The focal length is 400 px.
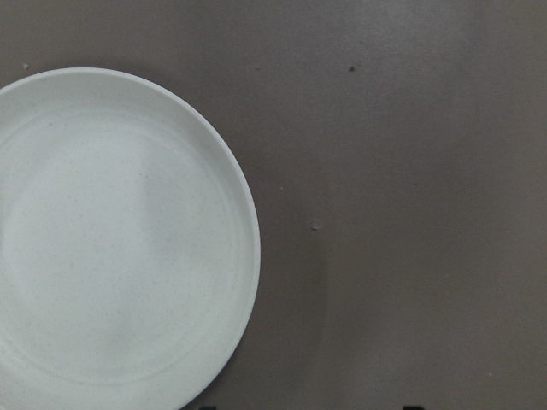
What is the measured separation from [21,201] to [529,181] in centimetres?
30.0

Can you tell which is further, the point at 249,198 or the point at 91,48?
the point at 91,48

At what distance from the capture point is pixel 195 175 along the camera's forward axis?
236mm

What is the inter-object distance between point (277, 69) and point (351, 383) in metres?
0.190

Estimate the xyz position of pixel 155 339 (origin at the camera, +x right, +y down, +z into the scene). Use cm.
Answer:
(-7.1, 8.2, 23.8)

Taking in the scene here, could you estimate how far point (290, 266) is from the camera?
0.235m

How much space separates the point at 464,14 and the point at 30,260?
0.971 feet

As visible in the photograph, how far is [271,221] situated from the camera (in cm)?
23.5

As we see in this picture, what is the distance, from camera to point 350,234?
0.231 m

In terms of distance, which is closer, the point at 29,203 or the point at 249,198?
the point at 249,198

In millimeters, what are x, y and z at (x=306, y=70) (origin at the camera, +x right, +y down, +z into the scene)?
(19, -78, 231)

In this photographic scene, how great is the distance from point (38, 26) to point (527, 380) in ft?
1.183

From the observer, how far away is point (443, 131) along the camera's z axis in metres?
0.226

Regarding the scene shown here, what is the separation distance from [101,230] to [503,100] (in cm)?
24.7

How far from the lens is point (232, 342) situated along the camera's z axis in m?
0.220

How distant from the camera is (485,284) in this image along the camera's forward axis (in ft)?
0.738

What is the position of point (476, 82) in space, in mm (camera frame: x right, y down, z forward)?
(114, -69, 224)

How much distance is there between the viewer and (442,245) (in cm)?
22.7

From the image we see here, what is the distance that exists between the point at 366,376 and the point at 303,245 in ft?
0.276

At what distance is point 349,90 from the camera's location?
9.03 inches

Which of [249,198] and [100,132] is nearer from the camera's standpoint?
[249,198]
